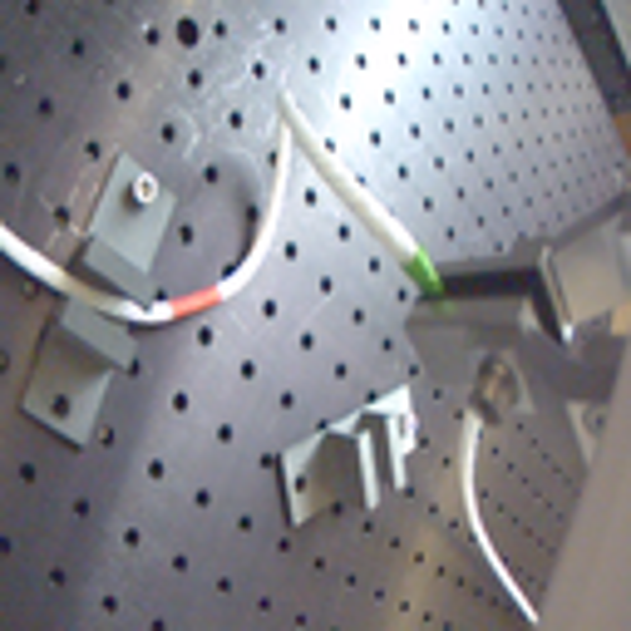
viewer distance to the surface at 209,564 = 22.9 cm
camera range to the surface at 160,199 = 21.1 cm
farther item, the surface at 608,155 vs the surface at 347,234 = the surface at 608,155
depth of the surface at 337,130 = 27.5 cm
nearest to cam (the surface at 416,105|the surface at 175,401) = the surface at 175,401
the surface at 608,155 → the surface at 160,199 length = 49.7 cm
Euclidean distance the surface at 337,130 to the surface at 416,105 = 6.8 cm
